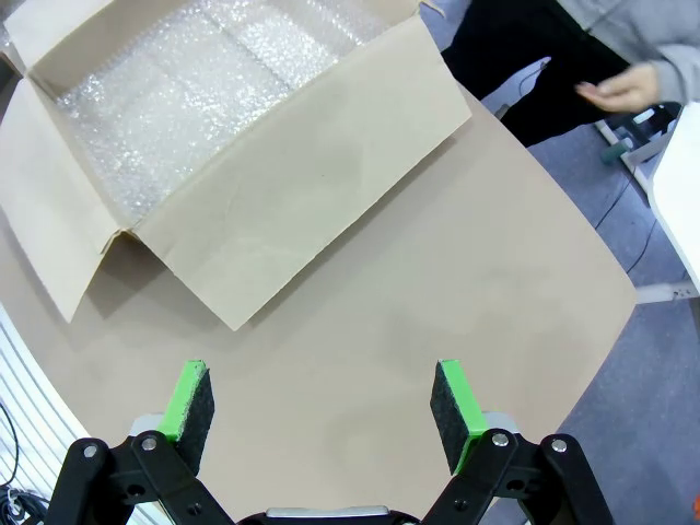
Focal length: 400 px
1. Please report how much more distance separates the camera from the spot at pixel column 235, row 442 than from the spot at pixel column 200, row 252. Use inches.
approximately 2.1 inches
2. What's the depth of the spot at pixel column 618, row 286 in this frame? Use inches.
approximately 17.5 inches
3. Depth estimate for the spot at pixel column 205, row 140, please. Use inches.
approximately 15.3 inches
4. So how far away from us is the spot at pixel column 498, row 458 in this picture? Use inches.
approximately 3.3 inches
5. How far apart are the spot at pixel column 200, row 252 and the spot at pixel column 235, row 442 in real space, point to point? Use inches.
approximately 7.7 inches
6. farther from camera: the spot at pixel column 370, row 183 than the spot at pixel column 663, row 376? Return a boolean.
false
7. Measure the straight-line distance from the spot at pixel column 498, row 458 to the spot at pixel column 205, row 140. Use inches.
approximately 15.9 inches
